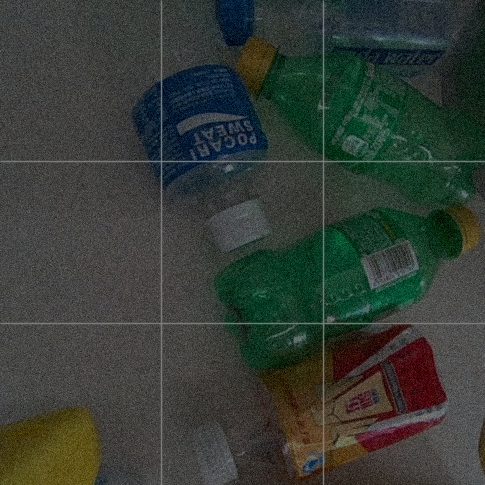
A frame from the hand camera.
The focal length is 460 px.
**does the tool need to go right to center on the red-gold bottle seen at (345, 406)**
Yes

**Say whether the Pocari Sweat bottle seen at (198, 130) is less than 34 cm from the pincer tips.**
Yes

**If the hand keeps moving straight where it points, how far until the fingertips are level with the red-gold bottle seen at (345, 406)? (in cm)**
10.1 cm

